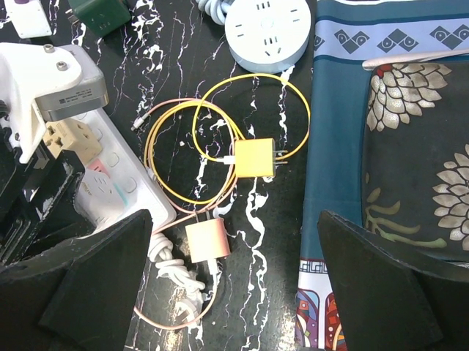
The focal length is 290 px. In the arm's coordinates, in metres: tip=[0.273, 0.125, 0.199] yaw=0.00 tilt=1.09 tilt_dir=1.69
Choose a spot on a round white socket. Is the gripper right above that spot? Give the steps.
Round white socket: pixel (267, 31)
Going straight down, the gripper lands at: (274, 227)
Gap right in the image ≈ 0.006 m (measured parallel to the ground, though from here the point appears left of the landing spot)
Gap up in the image ≈ 0.224 m
Image right, in the arm's axes = (cos(yaw), sin(yaw)) = (cos(0.00), sin(0.00)) = (1.000, 0.000)
Image up, in the arm's axes = (-sin(yaw), cos(yaw)) = (0.000, 1.000)
Move = gap right × image right + gap up × image up = 0.006 × (1.000, 0.000) + 0.224 × (0.000, 1.000) = (0.006, 0.224) m
New position = tip + move = (0.273, 0.125) + (0.006, 0.224) = (0.279, 0.349) m
Length of the move = √(0.006² + 0.224²) = 0.224 m
Lined up (within 0.02 m)? 0.224 ≥ 0.02, so no
